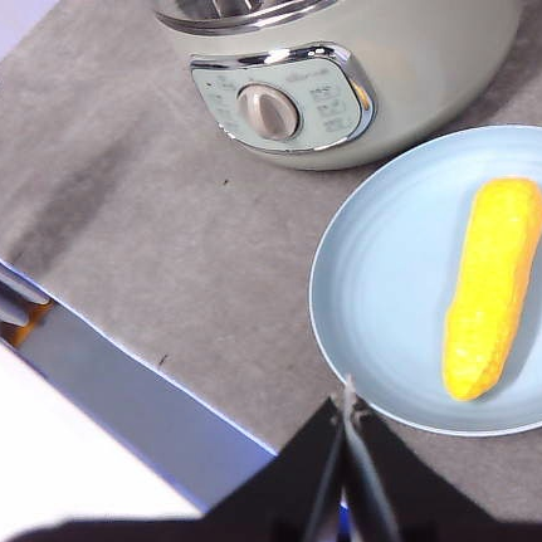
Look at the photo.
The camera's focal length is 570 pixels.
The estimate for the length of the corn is 0.127 meters.
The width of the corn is 0.035 meters.
